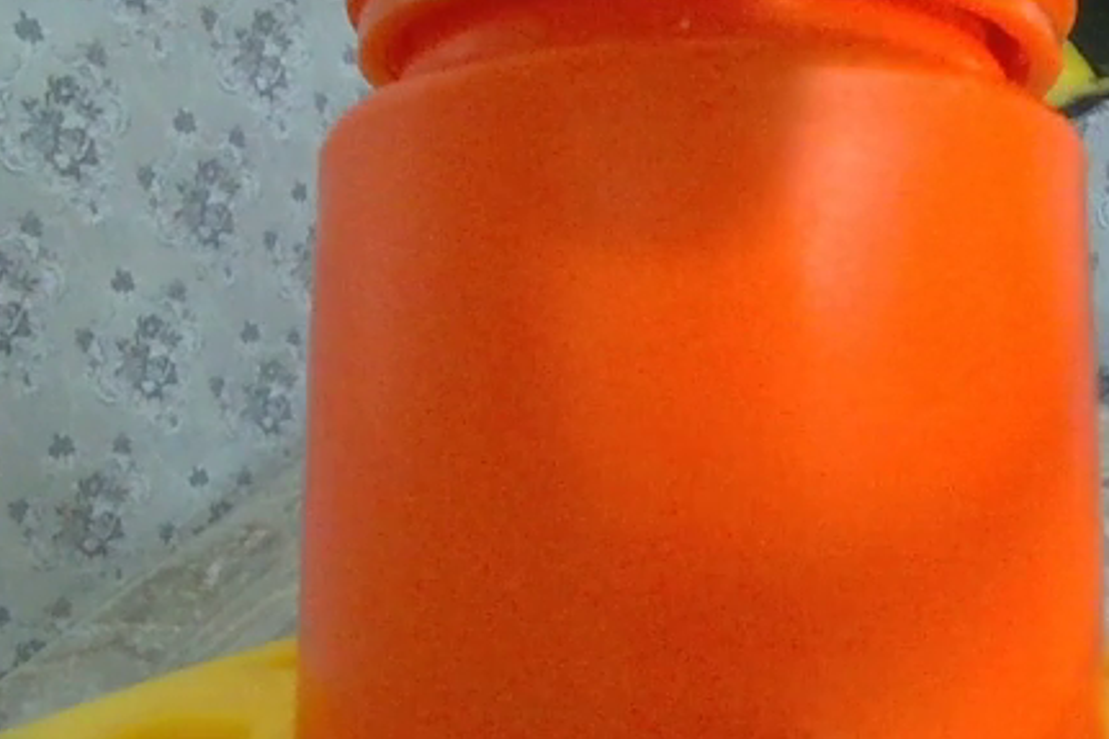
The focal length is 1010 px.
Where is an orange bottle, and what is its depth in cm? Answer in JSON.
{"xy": [703, 449], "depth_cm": 4.8}
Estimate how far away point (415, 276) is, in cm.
5.2
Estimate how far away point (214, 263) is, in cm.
55.7
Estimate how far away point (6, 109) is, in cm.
44.6
